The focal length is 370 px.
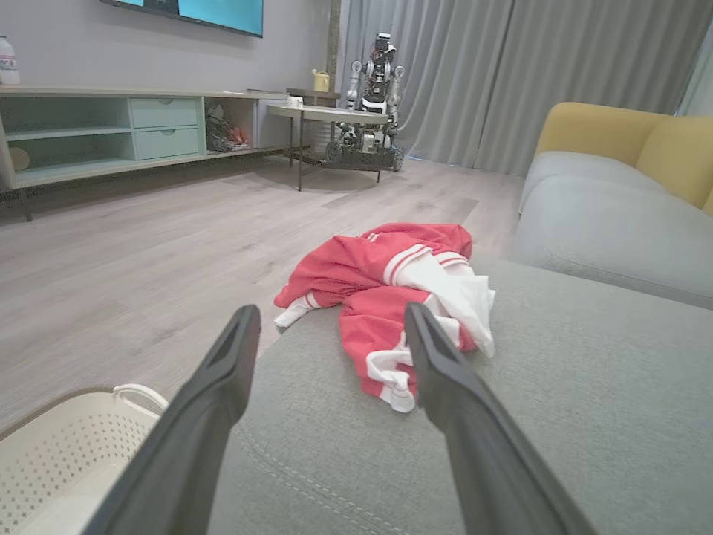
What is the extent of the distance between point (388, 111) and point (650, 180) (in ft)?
5.896

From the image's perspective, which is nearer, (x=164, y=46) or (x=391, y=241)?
(x=391, y=241)

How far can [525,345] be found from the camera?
36.6 centimetres

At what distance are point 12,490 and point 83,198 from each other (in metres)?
1.668

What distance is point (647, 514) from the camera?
0.236m

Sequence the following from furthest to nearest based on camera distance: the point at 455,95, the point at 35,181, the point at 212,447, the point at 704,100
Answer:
the point at 455,95
the point at 704,100
the point at 35,181
the point at 212,447

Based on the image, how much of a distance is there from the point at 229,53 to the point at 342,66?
1303 mm

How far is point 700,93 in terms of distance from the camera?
2542mm

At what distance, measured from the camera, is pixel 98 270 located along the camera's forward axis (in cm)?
111.1

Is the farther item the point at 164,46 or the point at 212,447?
the point at 164,46

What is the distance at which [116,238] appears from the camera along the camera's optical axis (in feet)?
4.386

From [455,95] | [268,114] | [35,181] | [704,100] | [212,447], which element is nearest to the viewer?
[212,447]

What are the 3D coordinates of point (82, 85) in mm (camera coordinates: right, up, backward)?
(-1205, 800, -1456)

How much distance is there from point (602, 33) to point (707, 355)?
366.0cm

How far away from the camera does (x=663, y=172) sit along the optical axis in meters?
1.893

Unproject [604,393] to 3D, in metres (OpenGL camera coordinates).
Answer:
(0.207, -0.105, -0.318)

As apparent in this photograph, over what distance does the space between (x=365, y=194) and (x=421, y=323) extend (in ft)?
7.410

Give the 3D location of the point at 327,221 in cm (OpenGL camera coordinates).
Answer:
(-14.2, 22.2, -176.0)

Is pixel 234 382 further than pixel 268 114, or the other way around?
pixel 268 114

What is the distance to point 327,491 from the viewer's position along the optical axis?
0.243 m

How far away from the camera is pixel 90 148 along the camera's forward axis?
174.5 cm

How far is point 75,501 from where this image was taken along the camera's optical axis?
506 mm

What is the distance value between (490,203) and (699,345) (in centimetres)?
216.5
